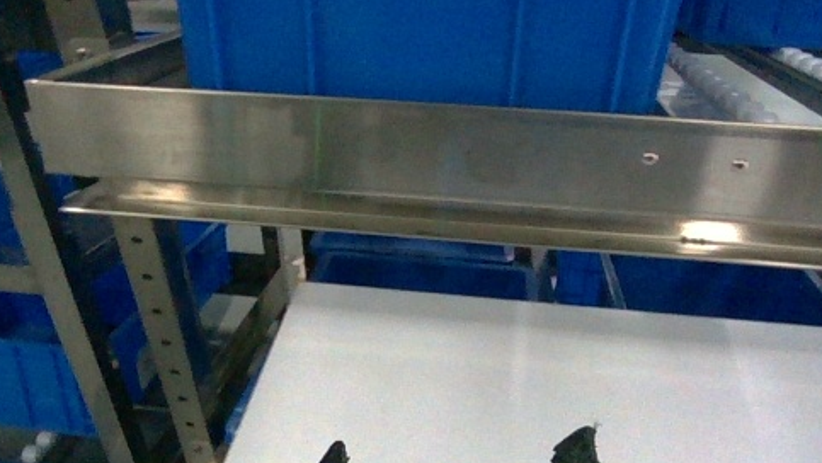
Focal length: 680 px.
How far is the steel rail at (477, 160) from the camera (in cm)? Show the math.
Real span ≈ 10.1 cm
Edge pixels: (472, 241), (481, 105)
Apparent span = √((481 − 472)² + (241 − 105)²) = 136 px
Distance = focal length × real span ÷ apparent span = 680 × 10.1 ÷ 136 = 50.5 cm
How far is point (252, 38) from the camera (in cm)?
46.8
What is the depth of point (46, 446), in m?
1.06
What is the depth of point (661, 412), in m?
0.49
